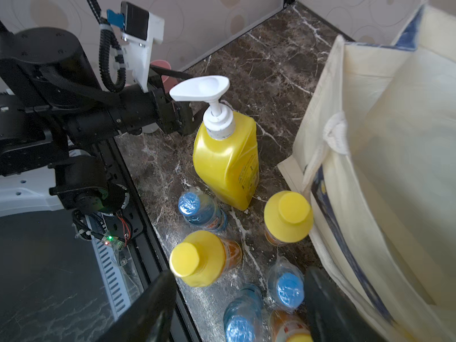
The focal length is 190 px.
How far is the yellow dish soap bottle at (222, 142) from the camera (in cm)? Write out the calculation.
Actual span ≈ 8.4 cm
Edges: (193, 152), (256, 131)
Apparent span = √((256 − 193)² + (152 − 131)²) = 66 px
Depth = focal length × actual span ÷ apparent span = 190 × 8.4 ÷ 66 = 24.2 cm
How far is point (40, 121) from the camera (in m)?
0.210
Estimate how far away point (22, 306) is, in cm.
39.7
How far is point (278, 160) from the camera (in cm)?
45.1
